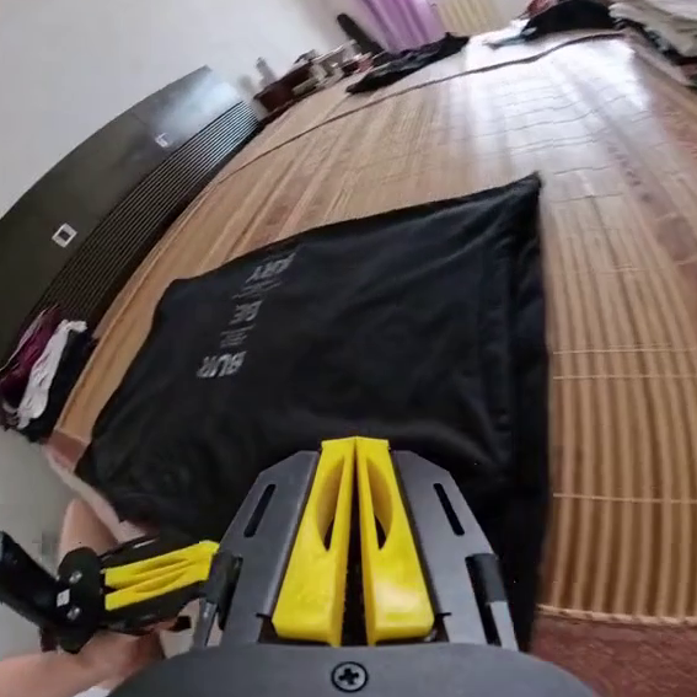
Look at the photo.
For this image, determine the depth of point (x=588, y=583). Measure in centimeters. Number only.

14.7

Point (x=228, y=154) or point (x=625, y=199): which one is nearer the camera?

point (x=625, y=199)

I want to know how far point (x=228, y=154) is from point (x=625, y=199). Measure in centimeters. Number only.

264.5

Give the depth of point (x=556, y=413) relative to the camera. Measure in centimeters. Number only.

22.8

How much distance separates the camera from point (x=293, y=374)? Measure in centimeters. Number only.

40.7

